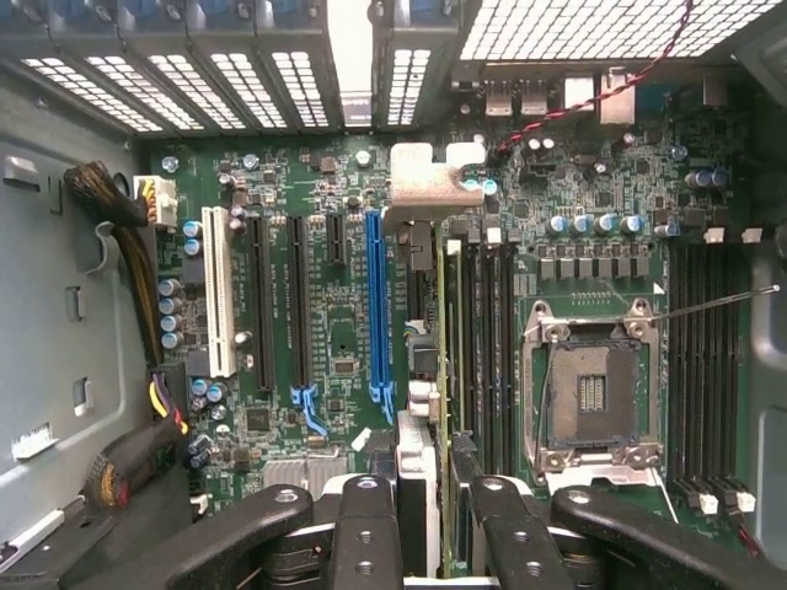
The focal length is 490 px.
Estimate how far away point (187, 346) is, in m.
0.255
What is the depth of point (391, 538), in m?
0.085
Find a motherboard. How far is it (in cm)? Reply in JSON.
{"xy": [501, 320], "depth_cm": 25.9}
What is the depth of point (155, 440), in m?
0.196
